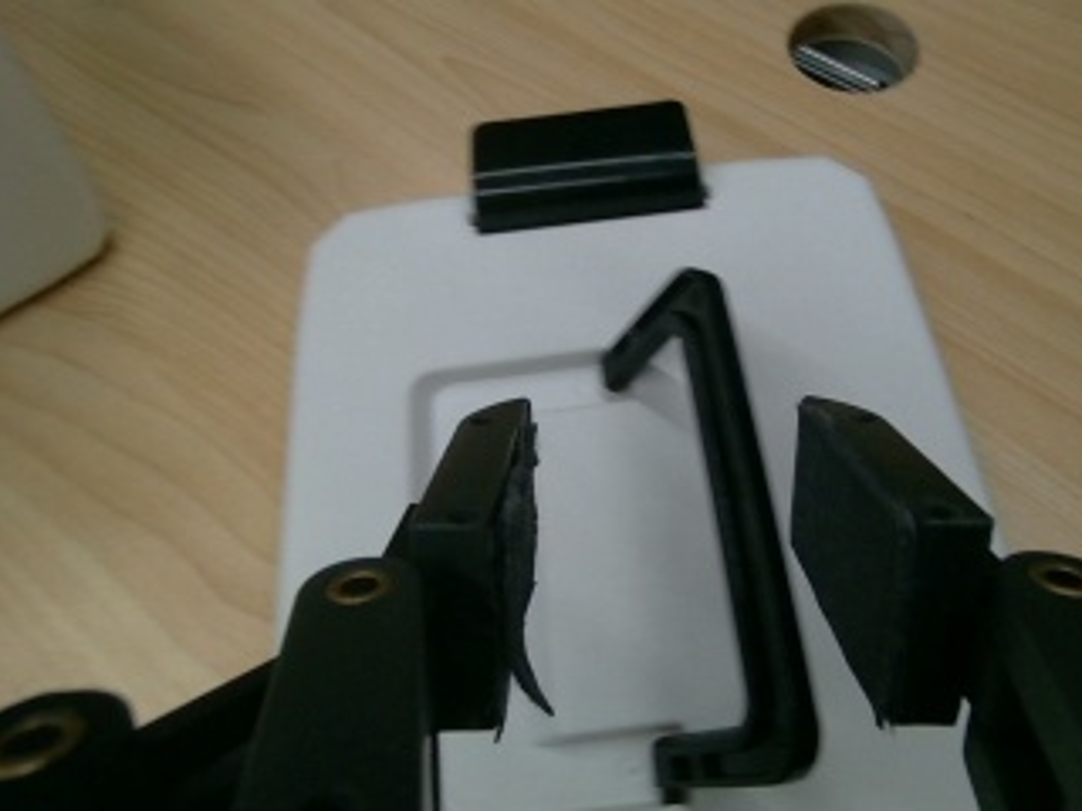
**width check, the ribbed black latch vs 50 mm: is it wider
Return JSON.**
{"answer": false}

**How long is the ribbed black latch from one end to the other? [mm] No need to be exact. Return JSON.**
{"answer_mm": 65}

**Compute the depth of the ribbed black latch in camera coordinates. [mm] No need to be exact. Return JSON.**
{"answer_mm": 214}

